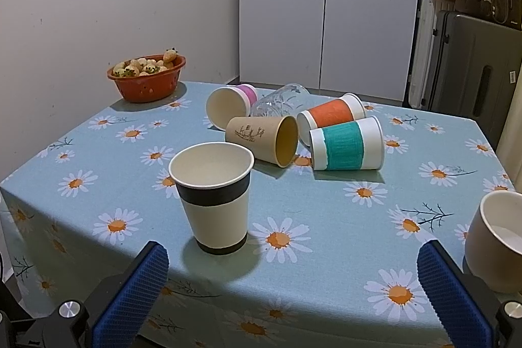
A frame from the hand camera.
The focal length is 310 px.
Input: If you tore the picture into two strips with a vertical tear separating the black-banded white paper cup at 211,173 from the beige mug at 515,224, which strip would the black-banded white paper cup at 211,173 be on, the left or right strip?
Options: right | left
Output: left
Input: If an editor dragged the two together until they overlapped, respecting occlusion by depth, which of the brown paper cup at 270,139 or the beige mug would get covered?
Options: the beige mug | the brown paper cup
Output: the brown paper cup
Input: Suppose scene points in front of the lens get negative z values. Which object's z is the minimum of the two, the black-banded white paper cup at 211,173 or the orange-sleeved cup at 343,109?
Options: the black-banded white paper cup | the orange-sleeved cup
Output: the orange-sleeved cup
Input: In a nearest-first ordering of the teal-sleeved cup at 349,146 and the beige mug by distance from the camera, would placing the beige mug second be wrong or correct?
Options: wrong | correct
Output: wrong
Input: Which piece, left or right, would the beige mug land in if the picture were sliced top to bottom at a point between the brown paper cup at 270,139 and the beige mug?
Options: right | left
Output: right
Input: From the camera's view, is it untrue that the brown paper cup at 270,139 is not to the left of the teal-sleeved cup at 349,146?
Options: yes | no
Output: yes
